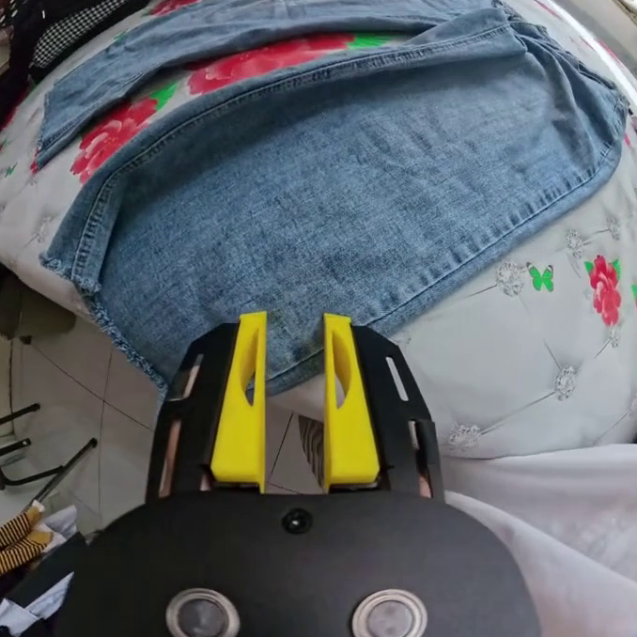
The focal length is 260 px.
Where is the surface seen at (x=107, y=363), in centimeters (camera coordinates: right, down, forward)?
(-103.2, 22.4, 102.9)

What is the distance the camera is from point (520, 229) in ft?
0.67

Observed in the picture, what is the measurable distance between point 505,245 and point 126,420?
1.47 meters

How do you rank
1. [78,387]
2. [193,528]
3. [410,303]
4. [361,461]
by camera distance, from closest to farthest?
[193,528] → [361,461] → [410,303] → [78,387]

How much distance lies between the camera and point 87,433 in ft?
3.19

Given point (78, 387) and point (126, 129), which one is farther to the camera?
point (78, 387)

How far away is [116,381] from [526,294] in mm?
1472

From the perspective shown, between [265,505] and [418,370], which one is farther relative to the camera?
[418,370]

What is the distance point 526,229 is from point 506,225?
0.094ft

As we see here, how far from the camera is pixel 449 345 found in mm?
201

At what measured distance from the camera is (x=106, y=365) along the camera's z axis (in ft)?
3.37

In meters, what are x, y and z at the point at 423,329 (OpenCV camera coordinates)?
(0.084, 0.009, 0.202)

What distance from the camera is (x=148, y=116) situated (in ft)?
0.72

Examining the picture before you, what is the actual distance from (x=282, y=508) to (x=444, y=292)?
0.20m

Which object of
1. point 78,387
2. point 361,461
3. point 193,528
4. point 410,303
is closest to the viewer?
point 193,528

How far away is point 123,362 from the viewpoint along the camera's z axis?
1041mm

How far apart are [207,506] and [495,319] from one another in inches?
9.60

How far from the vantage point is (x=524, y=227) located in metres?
0.21

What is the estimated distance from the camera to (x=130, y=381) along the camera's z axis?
3.387ft

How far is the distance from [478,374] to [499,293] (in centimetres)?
7.4

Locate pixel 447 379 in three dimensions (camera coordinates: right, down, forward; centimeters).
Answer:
(10.6, 4.9, 19.9)

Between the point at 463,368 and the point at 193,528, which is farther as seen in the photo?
the point at 463,368

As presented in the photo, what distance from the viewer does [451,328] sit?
203 mm
